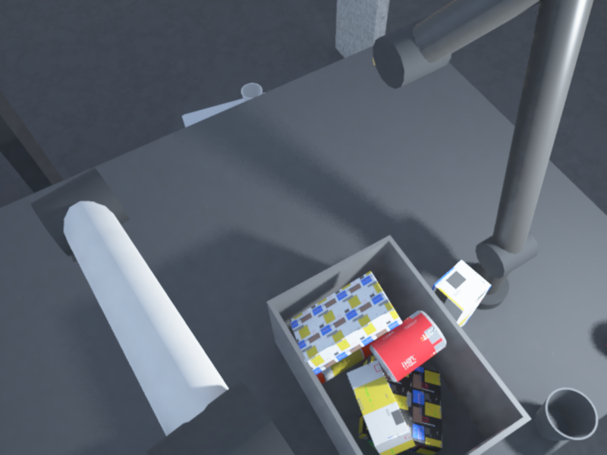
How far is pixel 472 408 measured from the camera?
1007 millimetres

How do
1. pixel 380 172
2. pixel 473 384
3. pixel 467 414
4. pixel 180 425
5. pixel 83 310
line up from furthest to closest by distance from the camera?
pixel 380 172 > pixel 83 310 > pixel 467 414 > pixel 473 384 > pixel 180 425

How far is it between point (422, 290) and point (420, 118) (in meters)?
0.622

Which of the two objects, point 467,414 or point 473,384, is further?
point 467,414

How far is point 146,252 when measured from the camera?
1.243 meters

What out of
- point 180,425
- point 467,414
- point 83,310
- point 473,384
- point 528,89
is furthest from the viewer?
point 83,310

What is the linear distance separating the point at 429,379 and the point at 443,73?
884 millimetres

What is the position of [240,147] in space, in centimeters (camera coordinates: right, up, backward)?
(-16.4, 20.7, -139.3)

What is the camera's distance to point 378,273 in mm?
1107

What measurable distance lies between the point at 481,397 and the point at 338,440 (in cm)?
26.3

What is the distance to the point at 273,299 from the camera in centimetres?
94.0

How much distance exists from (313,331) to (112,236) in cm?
38.0

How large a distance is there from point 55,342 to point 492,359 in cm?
91.2

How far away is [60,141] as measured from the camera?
8.513ft

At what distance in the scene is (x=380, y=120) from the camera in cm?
142.7

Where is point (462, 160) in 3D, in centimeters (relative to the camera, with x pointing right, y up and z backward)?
(40.0, 16.9, -135.5)

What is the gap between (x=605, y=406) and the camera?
1.048 metres

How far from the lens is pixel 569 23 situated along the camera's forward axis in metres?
0.647

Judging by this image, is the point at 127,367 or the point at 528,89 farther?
the point at 127,367

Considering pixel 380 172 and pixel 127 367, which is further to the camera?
pixel 380 172

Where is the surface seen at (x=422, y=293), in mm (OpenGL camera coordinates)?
(214, -119, -969)

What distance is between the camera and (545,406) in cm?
95.8

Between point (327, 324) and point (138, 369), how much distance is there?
0.415 meters
